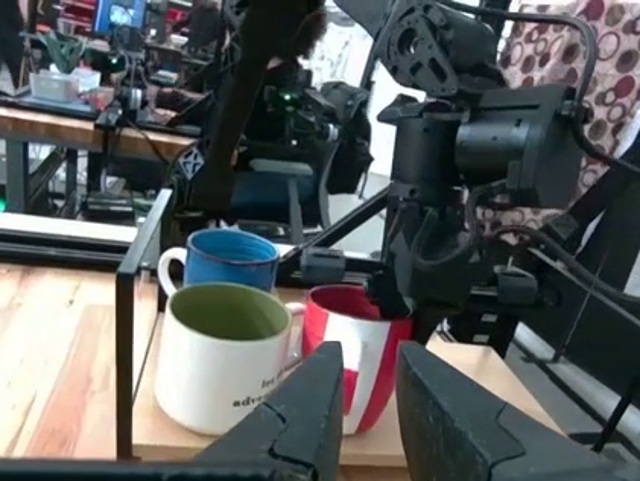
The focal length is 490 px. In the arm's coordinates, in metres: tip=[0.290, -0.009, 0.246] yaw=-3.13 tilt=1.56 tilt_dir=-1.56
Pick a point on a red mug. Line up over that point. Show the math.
Red mug: at (356, 373)
Going straight down, the gripper lands: below the image
Offset right in the image: about 0.033 m
Offset up in the image: about 0.217 m
Image right, in the arm's axes = (cos(yaw), sin(yaw)) = (cos(-3.13), sin(-3.13)) = (-1.000, -0.012)
Image up, in the arm's axes = (-sin(yaw), cos(yaw)) = (0.012, -1.000)
Move = offset right * image right + offset up * image up = 0.033 * (-1.000, -0.012) + 0.217 * (0.012, -1.000) = (-0.030, -0.217) m
Target = tip + move = (0.290, -0.009) + (-0.030, -0.217) = (0.260, -0.226) m
Length of the move = sqrt((-0.030)^2 + (-0.217)^2) = 0.219 m
Lined up to begin with (within 0.02 m)? 0.219 >= 0.02, so no
